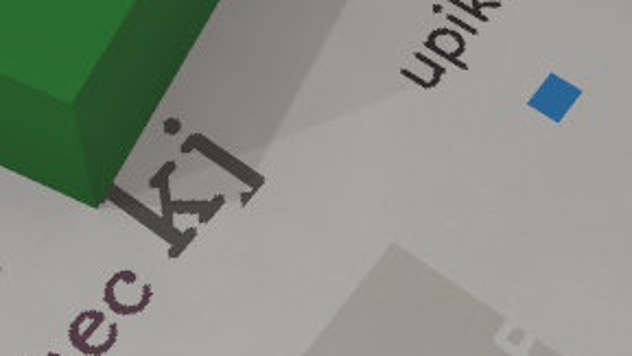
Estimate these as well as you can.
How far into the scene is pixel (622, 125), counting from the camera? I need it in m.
0.225
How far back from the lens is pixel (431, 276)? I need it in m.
0.209
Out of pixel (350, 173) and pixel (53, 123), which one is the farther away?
pixel (350, 173)
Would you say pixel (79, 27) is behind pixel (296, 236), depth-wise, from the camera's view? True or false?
false
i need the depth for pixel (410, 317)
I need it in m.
0.205
